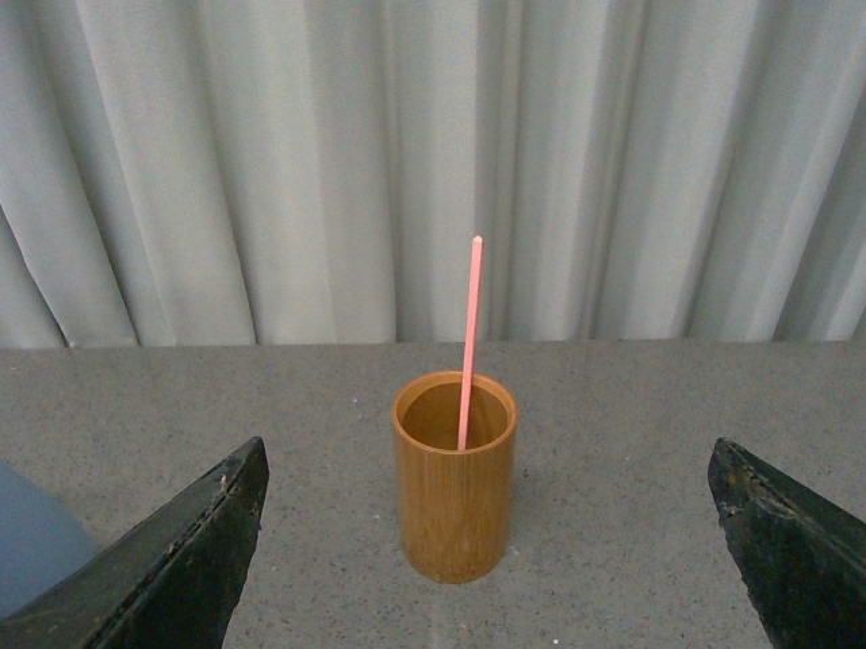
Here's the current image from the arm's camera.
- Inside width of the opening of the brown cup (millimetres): 70 mm
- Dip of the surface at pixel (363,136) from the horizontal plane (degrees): 88°
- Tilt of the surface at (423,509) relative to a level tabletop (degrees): 88°
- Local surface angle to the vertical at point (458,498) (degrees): 1°
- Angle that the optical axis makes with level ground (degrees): 30°
